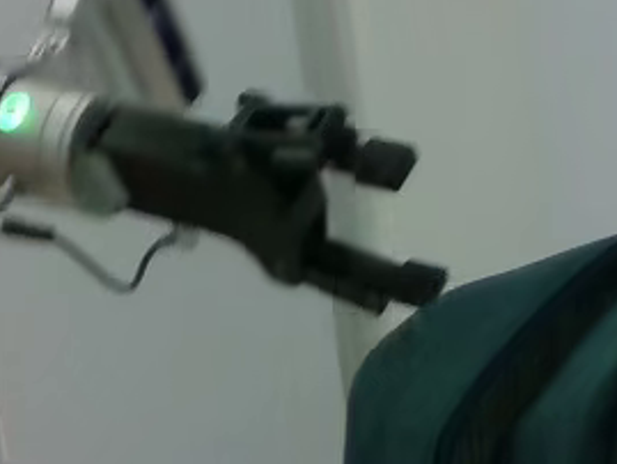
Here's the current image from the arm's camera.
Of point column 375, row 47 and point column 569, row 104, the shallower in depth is point column 569, row 104.
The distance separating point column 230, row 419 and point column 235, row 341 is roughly 0.07 m.
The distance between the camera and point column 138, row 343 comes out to 1.22 m.
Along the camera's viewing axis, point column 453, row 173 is 1.14 m out.
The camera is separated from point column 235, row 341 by 1.24 m.
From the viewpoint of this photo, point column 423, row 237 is 1.21 m away.
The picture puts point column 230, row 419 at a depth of 1.23 m.
